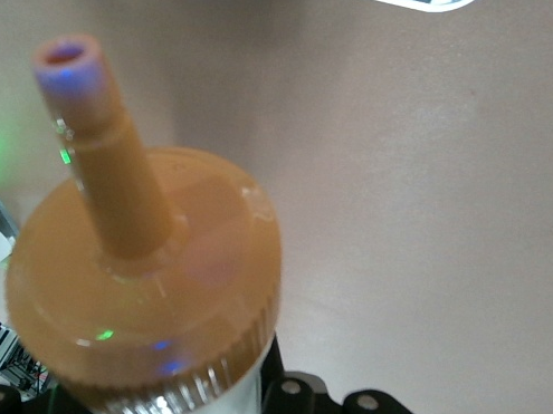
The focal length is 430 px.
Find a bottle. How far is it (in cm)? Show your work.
Position in the image: (145, 267)
Edge pixels: (20, 235), (279, 267)
Span in the image = √((279 − 20)² + (267 − 235)²) = 261 px
Physical span ≈ 5.5 cm
Distance = focal length × physical span / span in the image = 430 × 5.5 / 261 = 9.1 cm
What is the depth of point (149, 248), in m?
0.085
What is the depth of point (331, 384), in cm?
63.3
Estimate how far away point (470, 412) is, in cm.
54.7
